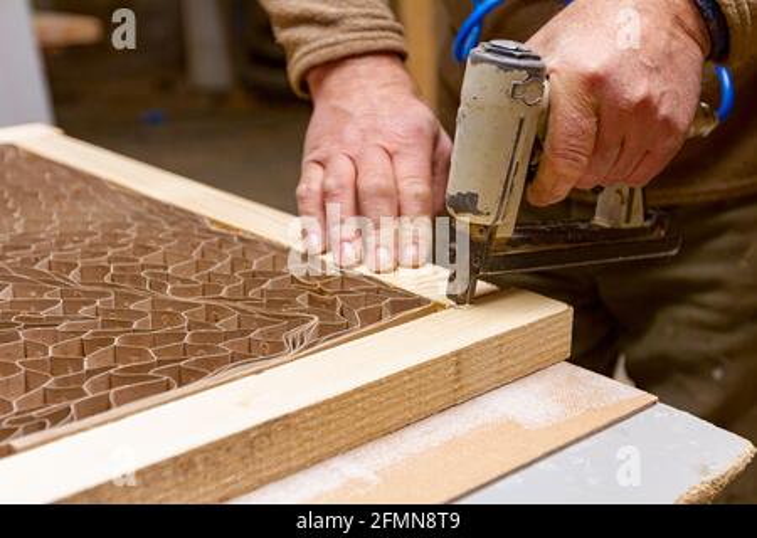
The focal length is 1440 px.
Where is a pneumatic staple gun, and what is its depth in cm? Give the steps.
Position in the image: (510, 168)
Endpoints: (463, 84), (594, 263)
Apparent span = √((594 − 463)² + (263 − 84)²) = 222 px
Real span ≈ 17.0 cm
Depth = focal length × real span / apparent span = 1440 × 17.0 / 222 = 110.3 cm
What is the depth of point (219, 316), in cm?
112.5
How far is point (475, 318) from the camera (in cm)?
112.4
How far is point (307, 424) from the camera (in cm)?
98.9
